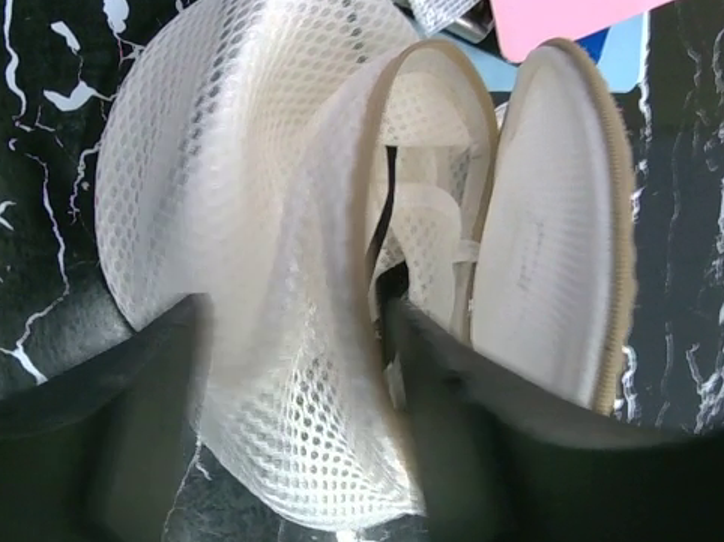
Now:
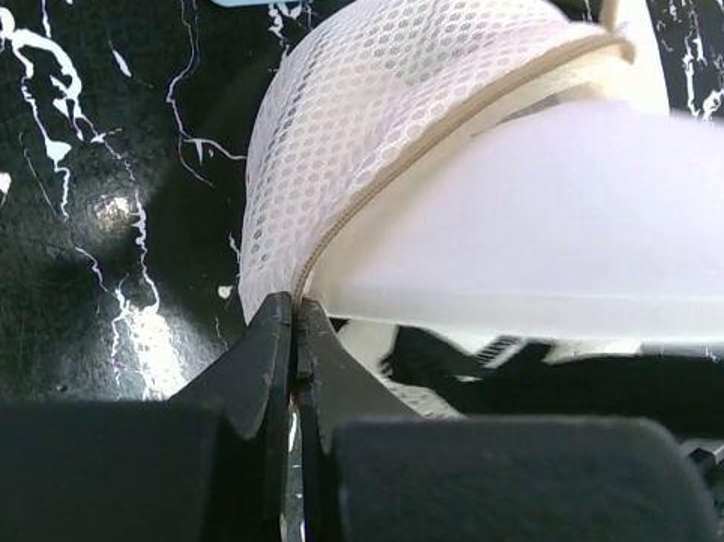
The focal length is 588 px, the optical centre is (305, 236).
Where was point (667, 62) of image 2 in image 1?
[707, 181]
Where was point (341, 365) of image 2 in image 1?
on the gripper
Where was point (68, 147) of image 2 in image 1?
hidden
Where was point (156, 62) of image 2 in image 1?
hidden
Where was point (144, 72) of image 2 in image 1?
hidden
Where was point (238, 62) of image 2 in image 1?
hidden
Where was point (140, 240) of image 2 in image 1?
hidden
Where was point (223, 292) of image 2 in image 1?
hidden
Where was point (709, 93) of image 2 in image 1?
out of view
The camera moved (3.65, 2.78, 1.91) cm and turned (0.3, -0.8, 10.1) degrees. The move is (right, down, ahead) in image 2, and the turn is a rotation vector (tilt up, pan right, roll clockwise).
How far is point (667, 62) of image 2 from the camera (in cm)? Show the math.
Same point in image 1: (707, 181)
Lens distortion: small
Without the rotation = (707, 181) rotated by (-0.3, 0.8, -10.1) degrees = (703, 113)
Parallax in y = 113 - 62 = 51 px
Pixels from centre = 113 - 236 = -123 px
Depth = (focal length * move down - pixels from centre * move ahead) / parallax = (588 * 2.78 - (-123) * 1.91) / 51 = (1634.64 - (-234.93)) / 51 = 1869.57 / 51 = 36.7 cm
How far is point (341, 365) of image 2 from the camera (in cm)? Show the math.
Same point in image 1: it moves with the camera, so can't triangulate
Depth ~ 10.0 cm
